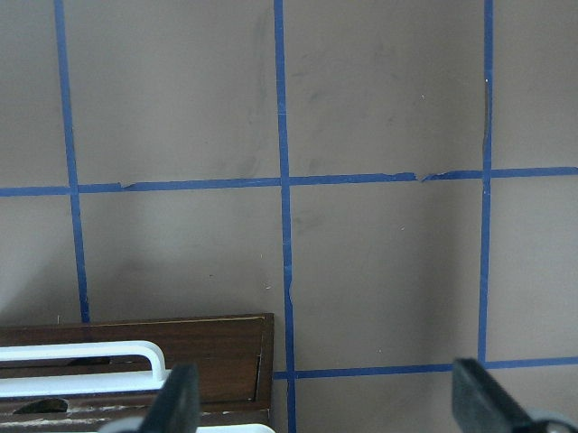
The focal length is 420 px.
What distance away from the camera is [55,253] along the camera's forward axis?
49.0 cm

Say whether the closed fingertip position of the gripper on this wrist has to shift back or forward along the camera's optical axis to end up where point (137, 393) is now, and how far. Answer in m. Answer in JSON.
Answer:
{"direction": "forward", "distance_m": 0.172}

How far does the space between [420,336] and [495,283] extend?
11.1 centimetres

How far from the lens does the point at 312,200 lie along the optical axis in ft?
1.612

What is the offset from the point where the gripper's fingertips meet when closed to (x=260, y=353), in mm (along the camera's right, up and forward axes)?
(-43, -72, 236)

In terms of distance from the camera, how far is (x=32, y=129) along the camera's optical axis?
0.473 metres

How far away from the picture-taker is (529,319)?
516mm

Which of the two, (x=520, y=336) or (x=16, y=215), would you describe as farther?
(x=520, y=336)

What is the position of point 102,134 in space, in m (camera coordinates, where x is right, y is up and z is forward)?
(-0.219, 0.090, 0.476)

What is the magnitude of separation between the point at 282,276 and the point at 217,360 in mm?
141

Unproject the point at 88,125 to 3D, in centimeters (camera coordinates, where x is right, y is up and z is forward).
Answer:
(-23.4, 10.0, 47.5)

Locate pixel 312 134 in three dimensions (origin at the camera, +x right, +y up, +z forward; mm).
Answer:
(21, 91, 483)

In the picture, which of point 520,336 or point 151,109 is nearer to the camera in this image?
point 151,109

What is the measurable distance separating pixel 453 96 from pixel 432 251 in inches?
7.18

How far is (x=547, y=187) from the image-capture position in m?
0.497

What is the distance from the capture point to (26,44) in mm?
462

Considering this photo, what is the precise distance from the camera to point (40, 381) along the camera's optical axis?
336 mm

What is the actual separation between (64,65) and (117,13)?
83 mm

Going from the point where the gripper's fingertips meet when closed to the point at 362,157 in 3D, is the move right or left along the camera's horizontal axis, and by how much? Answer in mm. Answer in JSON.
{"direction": "right", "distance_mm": 69}

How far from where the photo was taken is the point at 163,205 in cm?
48.7

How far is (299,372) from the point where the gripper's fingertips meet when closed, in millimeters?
381

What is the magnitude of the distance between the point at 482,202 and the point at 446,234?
57 millimetres

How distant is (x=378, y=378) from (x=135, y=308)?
311 millimetres

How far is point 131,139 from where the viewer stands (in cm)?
47.8

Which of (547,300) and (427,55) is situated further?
(547,300)
